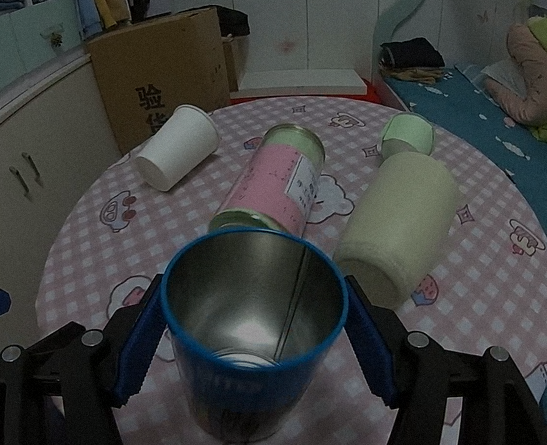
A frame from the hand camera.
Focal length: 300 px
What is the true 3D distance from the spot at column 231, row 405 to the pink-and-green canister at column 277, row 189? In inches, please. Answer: 5.9 in
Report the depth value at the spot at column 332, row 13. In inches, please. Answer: 50.9 in
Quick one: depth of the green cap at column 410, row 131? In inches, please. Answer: 11.4 in
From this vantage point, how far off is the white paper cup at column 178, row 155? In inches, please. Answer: 12.0 in
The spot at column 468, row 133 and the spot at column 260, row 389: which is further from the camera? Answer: the spot at column 468, row 133
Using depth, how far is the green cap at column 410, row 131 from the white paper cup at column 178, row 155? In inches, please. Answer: 9.9 in
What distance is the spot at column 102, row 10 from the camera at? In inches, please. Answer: 32.3 in
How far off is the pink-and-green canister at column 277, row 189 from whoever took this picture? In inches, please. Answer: 8.5 in
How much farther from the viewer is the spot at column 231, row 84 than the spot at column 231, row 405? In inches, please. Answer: 46.7 in
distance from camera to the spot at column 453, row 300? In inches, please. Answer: 8.1 in
